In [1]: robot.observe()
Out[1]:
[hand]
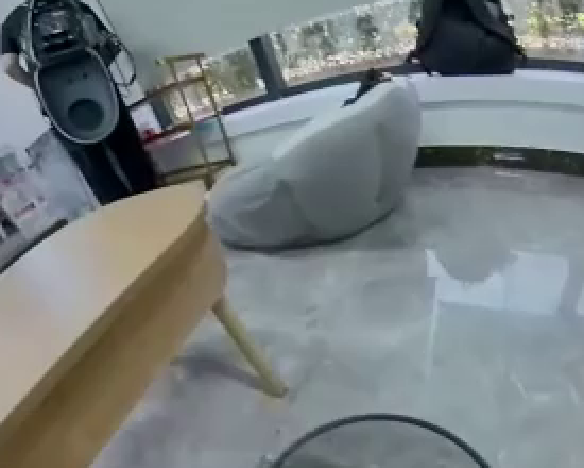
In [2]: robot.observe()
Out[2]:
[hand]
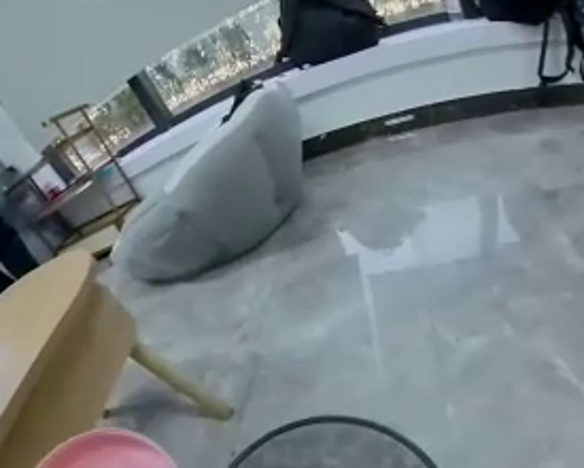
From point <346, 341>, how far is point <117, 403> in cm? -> 68.8 centimetres.
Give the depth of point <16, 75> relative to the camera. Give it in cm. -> 143.9 centimetres.
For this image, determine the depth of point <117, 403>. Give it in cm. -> 75.0 centimetres.
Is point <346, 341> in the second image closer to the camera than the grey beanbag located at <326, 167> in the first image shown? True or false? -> True.
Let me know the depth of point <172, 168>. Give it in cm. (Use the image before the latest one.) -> 211.3 centimetres.
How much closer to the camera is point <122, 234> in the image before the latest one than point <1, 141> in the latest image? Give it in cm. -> 118.2 centimetres.
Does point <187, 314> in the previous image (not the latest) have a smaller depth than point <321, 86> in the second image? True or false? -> True.
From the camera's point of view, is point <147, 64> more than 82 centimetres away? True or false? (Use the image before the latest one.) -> True.
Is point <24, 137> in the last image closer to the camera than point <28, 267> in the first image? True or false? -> False.
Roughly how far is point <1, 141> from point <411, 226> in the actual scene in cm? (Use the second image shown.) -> 231.4 centimetres.
